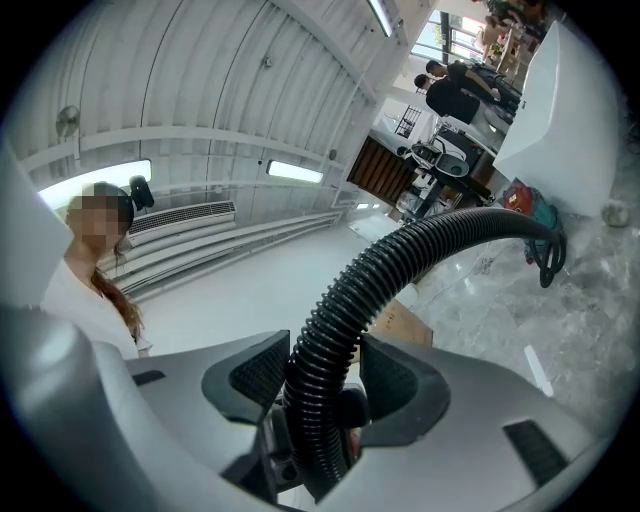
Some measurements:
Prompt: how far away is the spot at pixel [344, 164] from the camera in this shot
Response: 3.10m.

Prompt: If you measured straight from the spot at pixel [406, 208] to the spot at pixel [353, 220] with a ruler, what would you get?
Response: 2.17m.

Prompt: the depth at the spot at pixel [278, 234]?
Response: 2.78m.

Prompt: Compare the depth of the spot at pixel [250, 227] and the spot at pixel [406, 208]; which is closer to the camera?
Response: The spot at pixel [250, 227].

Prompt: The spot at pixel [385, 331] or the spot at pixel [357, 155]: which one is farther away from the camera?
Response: The spot at pixel [357, 155].

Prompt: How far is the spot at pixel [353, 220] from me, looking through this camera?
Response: 5.48m.

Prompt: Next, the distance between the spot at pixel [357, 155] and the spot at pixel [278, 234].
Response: 2.56m.

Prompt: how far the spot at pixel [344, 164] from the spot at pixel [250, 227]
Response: 2.51m.

